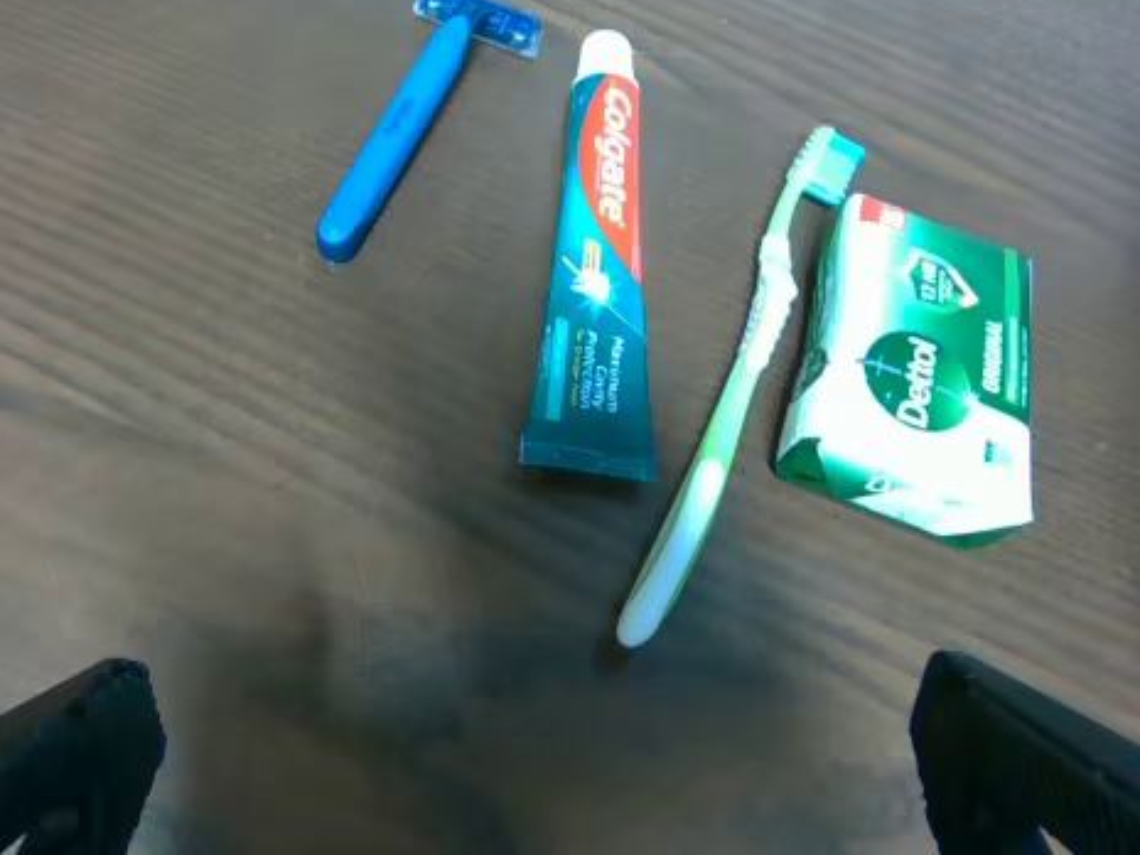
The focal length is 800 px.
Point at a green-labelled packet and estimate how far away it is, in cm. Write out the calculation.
Location: (907, 423)
Edge pixels: (807, 345), (1029, 398)
Size in the image = √((1029 - 807)² + (398 - 345)²) = 228 px
Real size ≈ 5.5 cm
Distance from the camera = focal length · real size / size in the image = 800 · 5.5 / 228 = 19.3 cm
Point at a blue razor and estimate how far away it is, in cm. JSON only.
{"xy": [470, 15], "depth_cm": 25.7}
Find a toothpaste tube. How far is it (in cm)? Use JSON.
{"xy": [590, 428], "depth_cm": 19.4}
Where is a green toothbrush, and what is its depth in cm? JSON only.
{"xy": [831, 156], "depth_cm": 25.4}
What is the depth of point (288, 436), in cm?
19.1
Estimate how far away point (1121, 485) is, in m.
0.224
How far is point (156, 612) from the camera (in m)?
0.168
